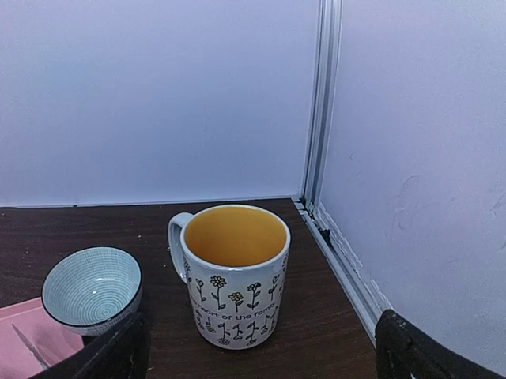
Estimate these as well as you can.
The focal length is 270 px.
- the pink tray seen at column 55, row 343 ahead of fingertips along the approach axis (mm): 48
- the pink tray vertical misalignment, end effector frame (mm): down by 140
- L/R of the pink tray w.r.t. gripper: left
